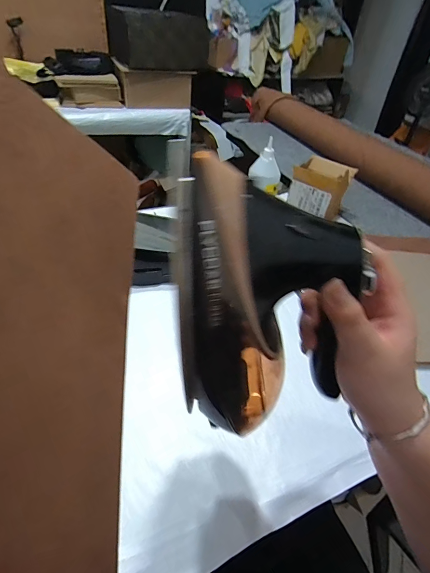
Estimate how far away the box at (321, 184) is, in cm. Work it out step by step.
Opposite edges: (292, 170), (346, 190)
Physical size ≈ 15.7 cm
Apparent size = √((346 - 292)² + (190 - 170)²) = 58 px
Focal length ≈ 340 px
Depth = focal length × physical size / apparent size = 340 × 15.7 / 58 = 92.0 cm
